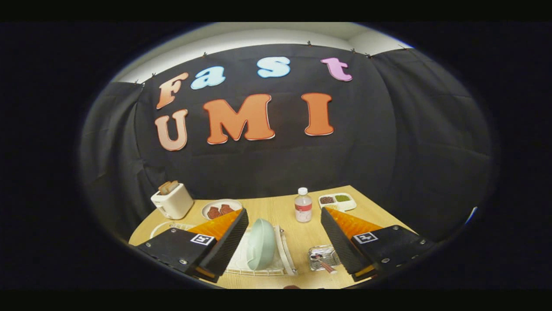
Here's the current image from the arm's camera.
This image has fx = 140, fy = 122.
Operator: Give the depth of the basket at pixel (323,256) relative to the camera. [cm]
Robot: 25.2
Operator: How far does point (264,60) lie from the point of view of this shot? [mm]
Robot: 590
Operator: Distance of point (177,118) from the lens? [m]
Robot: 0.661
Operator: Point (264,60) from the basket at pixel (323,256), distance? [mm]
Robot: 936
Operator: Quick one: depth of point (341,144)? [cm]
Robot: 73.9
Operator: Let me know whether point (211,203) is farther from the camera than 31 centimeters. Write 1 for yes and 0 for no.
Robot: 1
